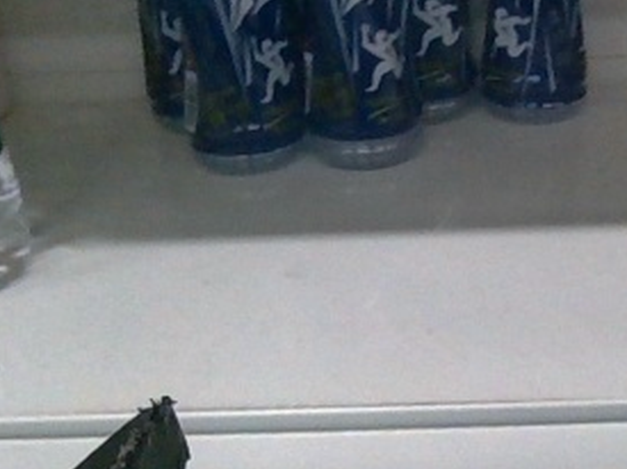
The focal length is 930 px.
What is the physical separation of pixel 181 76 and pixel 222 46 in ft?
0.258

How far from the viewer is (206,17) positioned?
0.509 metres

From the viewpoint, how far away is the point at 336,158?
0.541 meters

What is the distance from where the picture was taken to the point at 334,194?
0.518 metres

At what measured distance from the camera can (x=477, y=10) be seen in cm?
58.4

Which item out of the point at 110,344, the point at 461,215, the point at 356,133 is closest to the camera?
the point at 110,344

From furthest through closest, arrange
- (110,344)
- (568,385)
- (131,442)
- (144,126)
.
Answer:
(144,126) > (110,344) > (568,385) > (131,442)

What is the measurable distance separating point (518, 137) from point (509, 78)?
0.123ft

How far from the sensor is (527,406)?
0.344 meters

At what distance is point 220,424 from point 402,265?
0.127 metres

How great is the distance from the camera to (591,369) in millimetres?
356

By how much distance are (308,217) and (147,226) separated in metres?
0.085

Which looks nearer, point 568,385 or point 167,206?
point 568,385

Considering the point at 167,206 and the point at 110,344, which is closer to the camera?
the point at 110,344

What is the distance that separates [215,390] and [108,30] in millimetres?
360

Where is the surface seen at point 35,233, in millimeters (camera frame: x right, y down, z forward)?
(-142, -1, 511)

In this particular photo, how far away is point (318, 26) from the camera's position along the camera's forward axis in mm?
509

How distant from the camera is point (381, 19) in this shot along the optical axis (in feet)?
1.638

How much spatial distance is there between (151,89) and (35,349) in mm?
244

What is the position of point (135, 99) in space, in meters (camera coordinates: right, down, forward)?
(-0.121, -0.095, 0.671)

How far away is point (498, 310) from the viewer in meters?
0.402

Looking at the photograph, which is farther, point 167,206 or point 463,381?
point 167,206

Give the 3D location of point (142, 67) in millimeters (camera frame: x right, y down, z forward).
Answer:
(-116, -116, 665)
